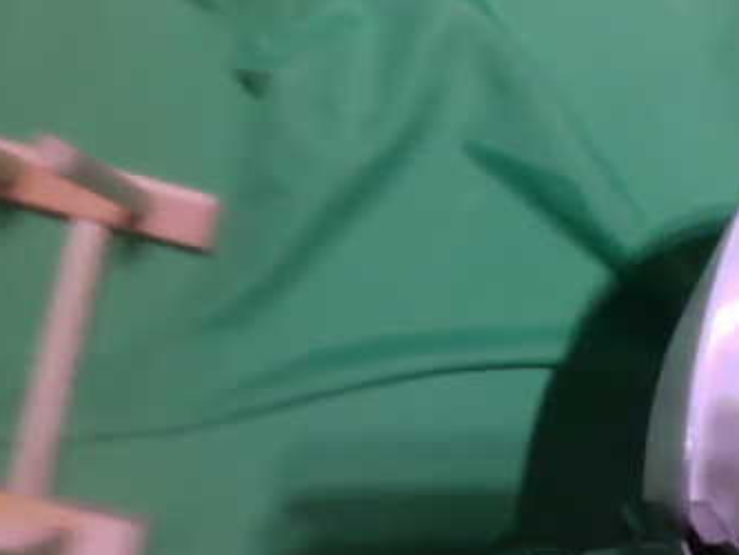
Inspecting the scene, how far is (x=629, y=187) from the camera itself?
14.49 inches

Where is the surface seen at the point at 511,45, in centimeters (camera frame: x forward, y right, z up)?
(36.1, 5.1, 8.4)

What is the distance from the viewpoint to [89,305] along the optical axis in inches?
14.58

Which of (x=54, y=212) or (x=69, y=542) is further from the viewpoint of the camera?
(x=54, y=212)

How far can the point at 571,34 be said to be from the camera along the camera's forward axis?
37.1 cm

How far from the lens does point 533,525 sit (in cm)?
36.4

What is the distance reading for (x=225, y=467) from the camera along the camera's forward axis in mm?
369

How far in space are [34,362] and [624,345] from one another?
0.696ft

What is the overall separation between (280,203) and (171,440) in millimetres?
93

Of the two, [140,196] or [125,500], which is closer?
[140,196]

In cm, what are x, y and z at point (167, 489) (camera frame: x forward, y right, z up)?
(36.9, -7.1, -7.6)

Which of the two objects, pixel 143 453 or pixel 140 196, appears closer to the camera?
pixel 140 196

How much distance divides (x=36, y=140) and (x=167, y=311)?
7.5 cm

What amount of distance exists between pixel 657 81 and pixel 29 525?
0.272 metres

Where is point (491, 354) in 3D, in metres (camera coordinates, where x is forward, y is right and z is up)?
(0.368, 0.045, -0.028)

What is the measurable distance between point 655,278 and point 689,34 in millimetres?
94

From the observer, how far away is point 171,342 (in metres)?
0.371

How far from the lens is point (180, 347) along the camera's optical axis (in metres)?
0.370

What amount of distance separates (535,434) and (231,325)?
117 mm

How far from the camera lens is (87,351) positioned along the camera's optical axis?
0.371 metres

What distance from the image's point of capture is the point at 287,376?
369mm
